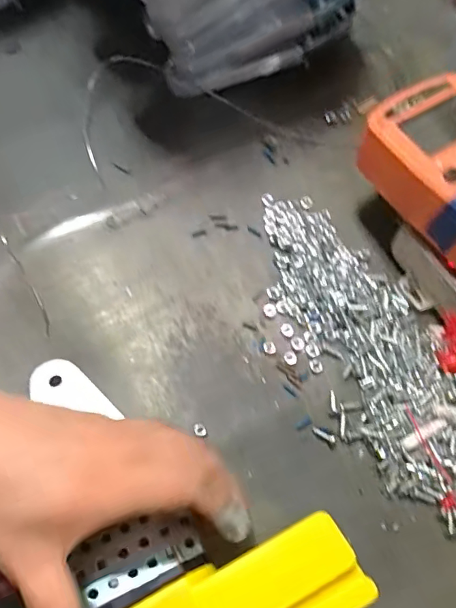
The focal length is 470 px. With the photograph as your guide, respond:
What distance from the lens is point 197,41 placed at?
1.163 ft

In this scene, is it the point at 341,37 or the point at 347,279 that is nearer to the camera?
the point at 347,279

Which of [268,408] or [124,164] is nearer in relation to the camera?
[268,408]

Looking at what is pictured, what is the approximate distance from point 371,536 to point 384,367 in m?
0.096

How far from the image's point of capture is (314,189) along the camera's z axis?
0.347m

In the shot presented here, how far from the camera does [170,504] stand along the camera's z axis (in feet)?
0.578

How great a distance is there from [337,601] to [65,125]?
34.6 cm

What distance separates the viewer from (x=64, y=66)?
383 millimetres

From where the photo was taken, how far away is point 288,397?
0.905 ft

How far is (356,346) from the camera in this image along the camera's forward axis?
0.941ft

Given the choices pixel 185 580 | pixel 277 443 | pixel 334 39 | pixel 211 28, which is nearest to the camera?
pixel 185 580

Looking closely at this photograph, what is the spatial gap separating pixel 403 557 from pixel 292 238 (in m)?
0.203

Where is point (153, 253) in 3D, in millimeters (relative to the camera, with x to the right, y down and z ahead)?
(-50, -28, 316)

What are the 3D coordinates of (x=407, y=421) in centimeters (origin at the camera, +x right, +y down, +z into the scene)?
(9.9, 6.8, 26.0)

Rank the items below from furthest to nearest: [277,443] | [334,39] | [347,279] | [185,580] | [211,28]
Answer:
[334,39], [211,28], [347,279], [277,443], [185,580]

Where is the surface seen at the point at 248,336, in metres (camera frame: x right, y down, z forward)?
(0.012, 0.024, 0.292)

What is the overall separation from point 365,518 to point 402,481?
0.029 m

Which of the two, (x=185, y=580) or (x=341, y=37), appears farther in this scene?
(x=341, y=37)

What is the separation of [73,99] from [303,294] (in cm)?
22.2

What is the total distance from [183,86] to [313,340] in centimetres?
21.6

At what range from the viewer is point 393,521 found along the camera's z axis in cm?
24.2

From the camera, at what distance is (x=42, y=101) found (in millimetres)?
367

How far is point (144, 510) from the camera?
175 millimetres
